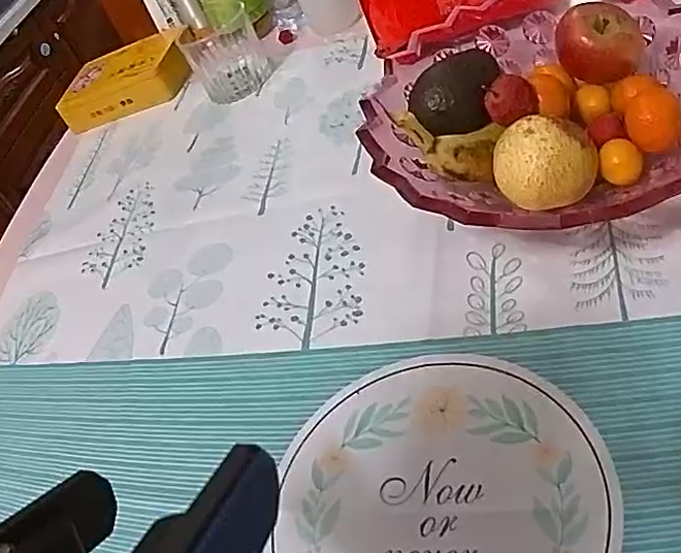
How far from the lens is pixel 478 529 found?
1.006 feet

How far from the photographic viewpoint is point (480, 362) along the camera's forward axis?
1.196 feet

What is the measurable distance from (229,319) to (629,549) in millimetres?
314

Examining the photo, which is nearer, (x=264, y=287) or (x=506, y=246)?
(x=506, y=246)

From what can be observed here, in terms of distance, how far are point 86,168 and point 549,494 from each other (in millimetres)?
630

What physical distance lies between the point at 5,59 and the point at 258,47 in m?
1.210

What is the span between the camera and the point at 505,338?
1.205ft

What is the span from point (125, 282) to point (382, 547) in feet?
1.110

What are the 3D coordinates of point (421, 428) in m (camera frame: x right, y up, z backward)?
(0.045, -0.087, -0.354)

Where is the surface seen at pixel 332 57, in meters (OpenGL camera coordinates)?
(-0.016, 0.229, -0.642)

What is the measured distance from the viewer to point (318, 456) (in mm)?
370

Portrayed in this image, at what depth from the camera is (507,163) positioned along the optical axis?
37.2cm

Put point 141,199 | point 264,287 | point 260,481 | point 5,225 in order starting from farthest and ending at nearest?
point 5,225
point 141,199
point 264,287
point 260,481

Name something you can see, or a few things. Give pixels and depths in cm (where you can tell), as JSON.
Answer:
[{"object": "yellow tin", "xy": [125, 84], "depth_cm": 71.4}, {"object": "yellow melon", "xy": [545, 163], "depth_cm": 35.6}, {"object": "red apple", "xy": [600, 42], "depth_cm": 39.4}, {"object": "glass tumbler", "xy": [233, 63]}, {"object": "dark avocado", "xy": [455, 91], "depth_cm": 41.2}, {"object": "spotted banana", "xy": [450, 158], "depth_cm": 39.5}]

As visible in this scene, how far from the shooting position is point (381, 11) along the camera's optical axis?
1.820 ft

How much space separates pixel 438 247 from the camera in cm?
43.0

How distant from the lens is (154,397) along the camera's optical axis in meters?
0.450

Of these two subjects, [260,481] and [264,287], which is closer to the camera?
[260,481]
